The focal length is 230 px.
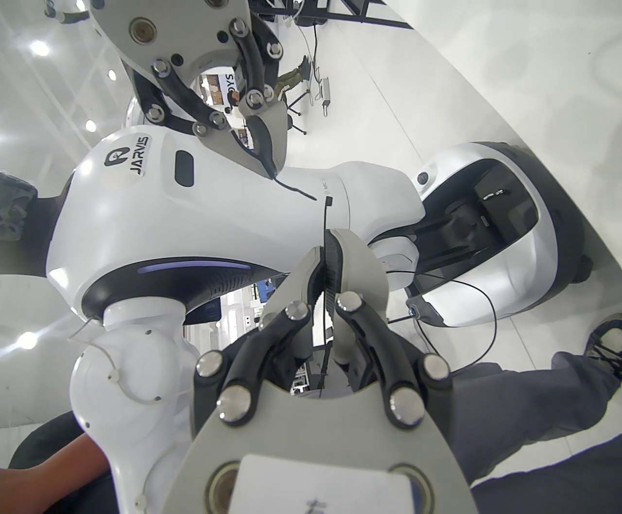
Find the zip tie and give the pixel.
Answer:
(325, 217)

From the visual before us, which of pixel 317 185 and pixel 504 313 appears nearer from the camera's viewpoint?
pixel 317 185

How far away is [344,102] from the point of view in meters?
2.106

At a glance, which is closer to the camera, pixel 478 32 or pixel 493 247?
pixel 478 32

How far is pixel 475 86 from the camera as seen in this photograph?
1.011ft

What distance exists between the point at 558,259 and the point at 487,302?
0.209m

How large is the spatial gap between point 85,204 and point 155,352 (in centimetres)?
19.6

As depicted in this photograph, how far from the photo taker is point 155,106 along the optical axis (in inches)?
4.48

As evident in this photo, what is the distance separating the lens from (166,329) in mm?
279

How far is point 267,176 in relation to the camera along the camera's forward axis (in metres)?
0.156

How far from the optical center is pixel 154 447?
8.14 inches

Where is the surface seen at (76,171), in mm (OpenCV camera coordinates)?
(-320, -101, 289)

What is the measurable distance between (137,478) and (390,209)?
503mm

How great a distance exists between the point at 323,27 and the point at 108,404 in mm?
3289

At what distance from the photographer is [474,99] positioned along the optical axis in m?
1.010

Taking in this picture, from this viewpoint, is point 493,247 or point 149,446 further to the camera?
point 493,247

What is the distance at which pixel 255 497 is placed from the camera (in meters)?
0.042

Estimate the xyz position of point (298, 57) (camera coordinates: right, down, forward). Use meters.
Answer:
(-0.195, -2.526, 3.024)
